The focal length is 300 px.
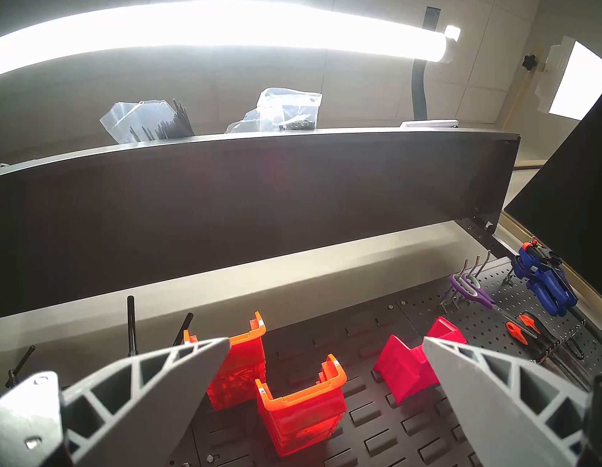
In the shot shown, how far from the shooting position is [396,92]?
191.8 cm

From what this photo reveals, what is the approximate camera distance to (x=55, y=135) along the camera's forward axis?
1354 millimetres

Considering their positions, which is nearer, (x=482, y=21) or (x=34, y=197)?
(x=34, y=197)

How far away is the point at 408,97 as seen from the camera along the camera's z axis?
1.974 m

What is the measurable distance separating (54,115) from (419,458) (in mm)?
1872

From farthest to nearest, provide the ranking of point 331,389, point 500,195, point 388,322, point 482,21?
point 482,21 > point 500,195 > point 388,322 > point 331,389

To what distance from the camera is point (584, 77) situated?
87.0cm

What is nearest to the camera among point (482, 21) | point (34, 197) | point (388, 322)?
point (34, 197)

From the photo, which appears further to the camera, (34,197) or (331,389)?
(34,197)

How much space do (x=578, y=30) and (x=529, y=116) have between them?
2.478 ft

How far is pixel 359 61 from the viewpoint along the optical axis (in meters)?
1.719

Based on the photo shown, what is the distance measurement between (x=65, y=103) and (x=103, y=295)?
1.133m

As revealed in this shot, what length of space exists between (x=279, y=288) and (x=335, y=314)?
0.231m

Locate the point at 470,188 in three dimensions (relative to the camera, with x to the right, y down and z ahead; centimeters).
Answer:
(48.9, -13.7, 82.7)

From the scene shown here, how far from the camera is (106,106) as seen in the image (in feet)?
4.571

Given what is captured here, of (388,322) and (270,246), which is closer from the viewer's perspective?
(388,322)

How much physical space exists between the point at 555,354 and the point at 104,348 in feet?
3.271

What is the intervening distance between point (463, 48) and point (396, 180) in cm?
182.4

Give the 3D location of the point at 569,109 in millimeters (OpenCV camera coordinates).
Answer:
(1001, -490, 944)

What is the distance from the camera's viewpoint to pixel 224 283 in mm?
800

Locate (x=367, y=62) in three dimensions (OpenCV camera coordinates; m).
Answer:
(0.383, -1.011, 1.736)

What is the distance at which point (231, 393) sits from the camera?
0.411 meters

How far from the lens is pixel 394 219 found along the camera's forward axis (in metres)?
0.780
